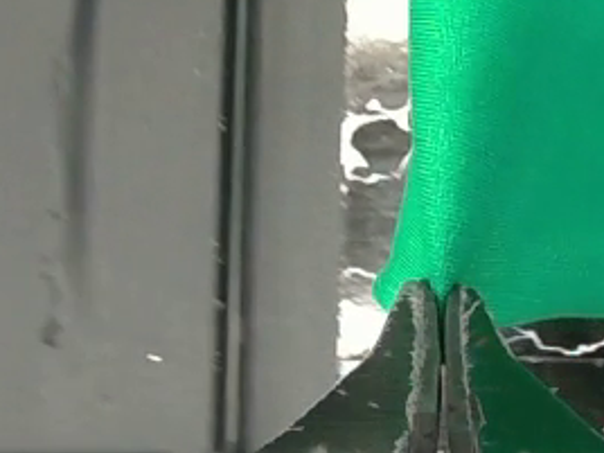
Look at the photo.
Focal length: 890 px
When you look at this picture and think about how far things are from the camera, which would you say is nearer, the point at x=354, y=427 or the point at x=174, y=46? The point at x=354, y=427.
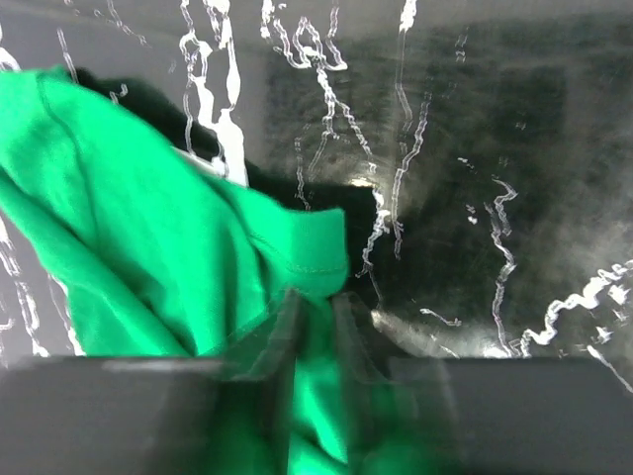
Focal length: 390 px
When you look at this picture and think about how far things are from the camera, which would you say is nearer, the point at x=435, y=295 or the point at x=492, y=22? The point at x=492, y=22.
